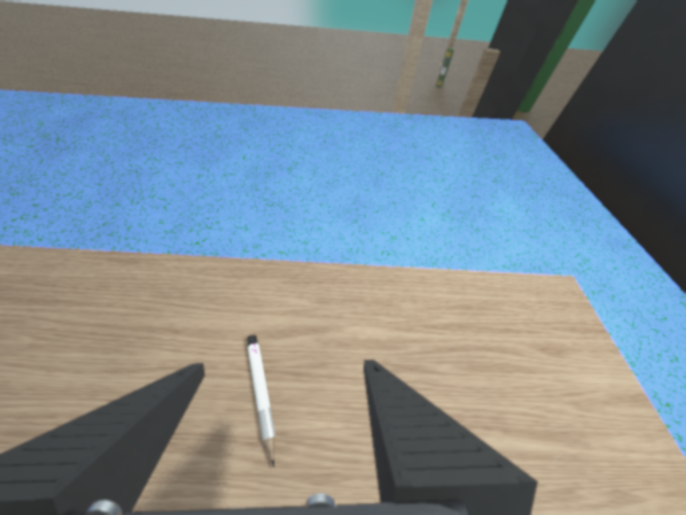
<question>Depth reading at the pen @ <261, 396>? A rough figure will do. Tell me briefly.</question>
<answer>The pen @ <261, 396> is at a depth of 196 millimeters.</answer>
<question>Depth reading at the point at <94, 289>? A rough figure will do. Tell me briefly.</question>
<answer>The point at <94, 289> is at a depth of 247 millimeters.</answer>
<question>Depth reading at the point at <586, 506>? A rough figure will do. Tell me briefly.</question>
<answer>The point at <586, 506> is at a depth of 178 millimeters.</answer>
<question>Depth reading at the point at <34, 98>? A rough figure will do. Tell me briefly.</question>
<answer>The point at <34, 98> is at a depth of 448 millimeters.</answer>
<question>Depth reading at the point at <338, 106>? A rough figure will do. Tell me briefly.</question>
<answer>The point at <338, 106> is at a depth of 2148 millimeters.</answer>
<question>Depth reading at the point at <611, 317>? A rough figure will do. Tell me briefly.</question>
<answer>The point at <611, 317> is at a depth of 269 millimeters.</answer>
<question>what depth is the point at <536, 468> at
A rough figure will do. Tell me briefly.</question>
<answer>The depth of the point at <536, 468> is 188 millimeters.</answer>
<question>Tell me the distance between the point at <611, 317> and the pen @ <261, 396>. A rough figure will do. Tell me briefly.</question>
<answer>The direct distance between the point at <611, 317> and the pen @ <261, 396> works out to 337 millimeters.</answer>
